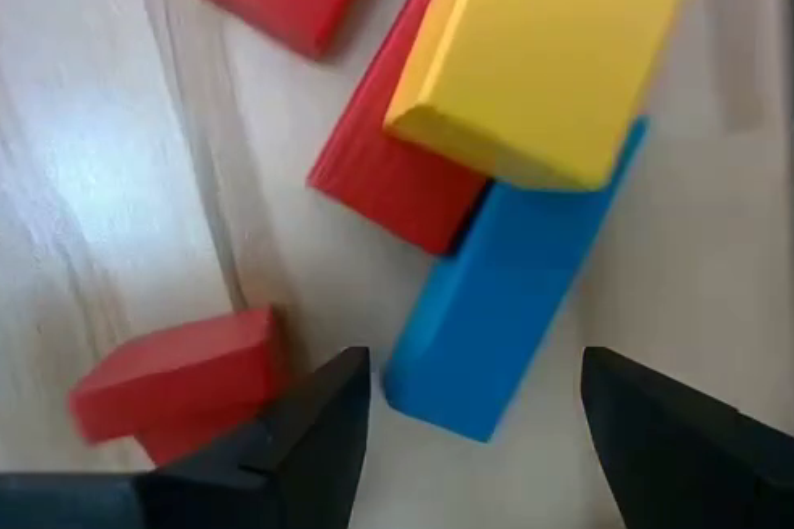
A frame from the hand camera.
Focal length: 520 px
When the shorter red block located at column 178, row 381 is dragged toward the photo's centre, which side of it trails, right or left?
Left
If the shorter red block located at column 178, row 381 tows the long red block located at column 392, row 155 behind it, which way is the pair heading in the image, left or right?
Left
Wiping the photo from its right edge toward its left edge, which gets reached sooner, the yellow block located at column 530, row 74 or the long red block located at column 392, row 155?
The yellow block
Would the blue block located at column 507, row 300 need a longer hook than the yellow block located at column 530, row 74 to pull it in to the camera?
Yes
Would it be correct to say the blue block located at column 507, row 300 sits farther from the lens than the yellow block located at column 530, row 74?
Yes
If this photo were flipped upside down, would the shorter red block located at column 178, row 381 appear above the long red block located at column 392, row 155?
Yes
